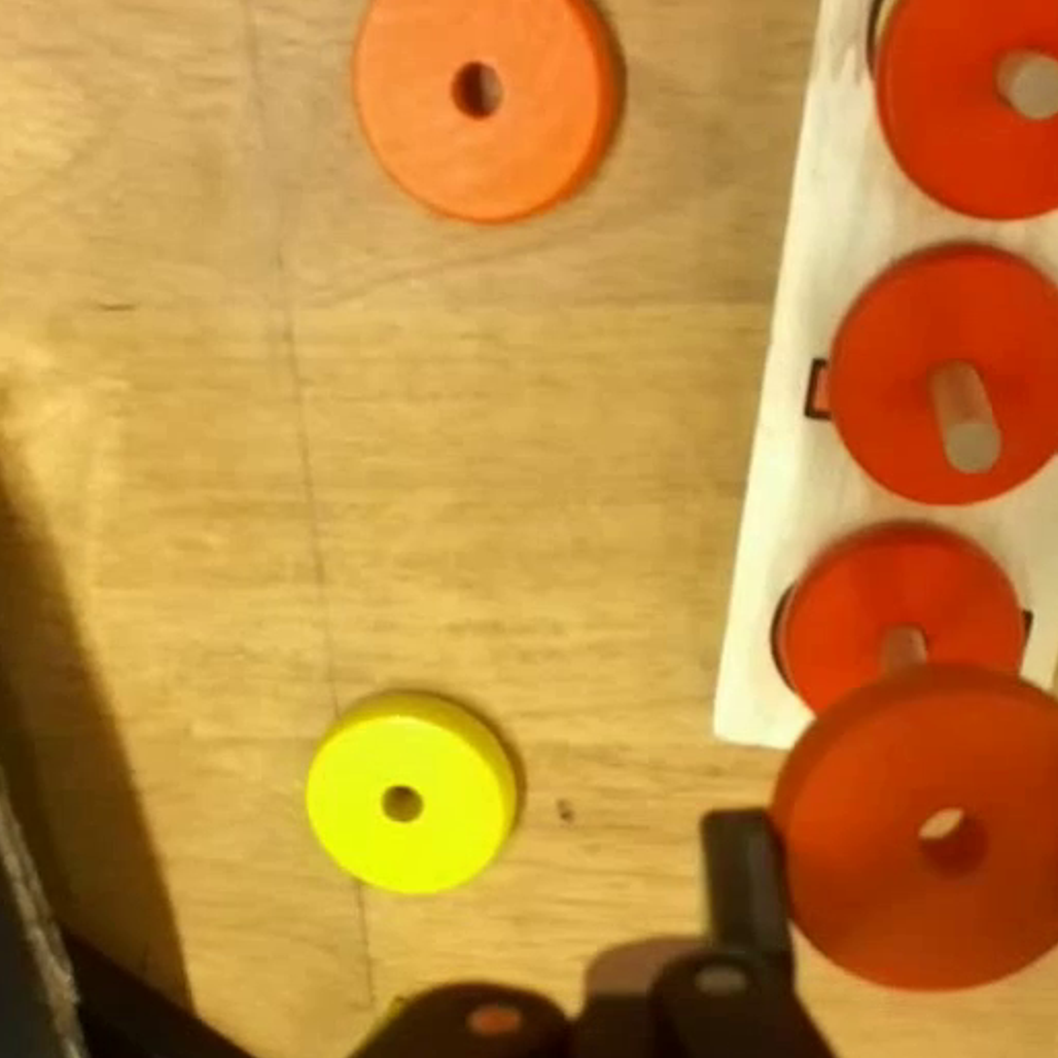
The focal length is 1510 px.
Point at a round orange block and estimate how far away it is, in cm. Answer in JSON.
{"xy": [931, 929], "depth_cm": 16.6}
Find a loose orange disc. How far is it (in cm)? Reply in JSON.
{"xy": [484, 91], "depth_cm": 22.5}
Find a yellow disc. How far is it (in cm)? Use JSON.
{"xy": [412, 793], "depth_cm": 27.7}
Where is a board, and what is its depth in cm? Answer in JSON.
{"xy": [764, 655], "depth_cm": 26.0}
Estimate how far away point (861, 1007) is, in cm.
29.2
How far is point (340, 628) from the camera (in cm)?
26.8
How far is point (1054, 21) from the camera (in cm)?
20.0
